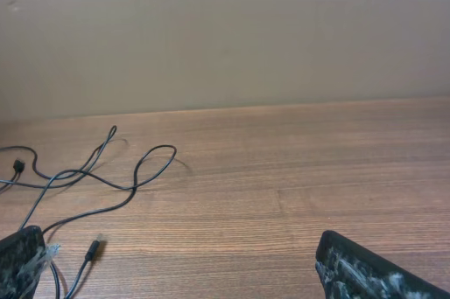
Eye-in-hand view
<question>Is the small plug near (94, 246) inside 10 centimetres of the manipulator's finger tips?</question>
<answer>No</answer>
